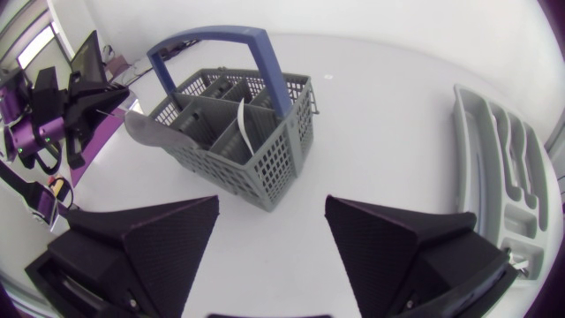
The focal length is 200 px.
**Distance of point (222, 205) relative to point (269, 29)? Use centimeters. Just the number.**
70.5

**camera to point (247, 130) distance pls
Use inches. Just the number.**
10.2

